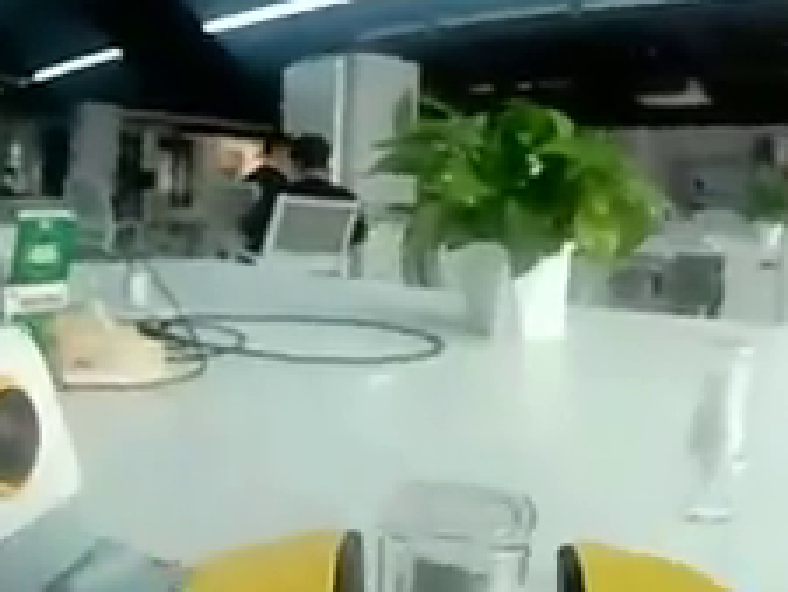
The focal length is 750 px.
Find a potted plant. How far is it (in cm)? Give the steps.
Location: (520, 201)
Endpoints: (446, 263), (591, 131)
Apparent span = √((591 − 446)² + (263 − 131)²) = 196 px
Actual span ≈ 25.4 cm
Distance from the camera = focal length × actual span ÷ apparent span = 750 × 25.4 ÷ 196 = 97.2 cm
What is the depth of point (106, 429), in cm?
48.8
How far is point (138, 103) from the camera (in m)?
5.103
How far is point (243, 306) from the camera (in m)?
1.114
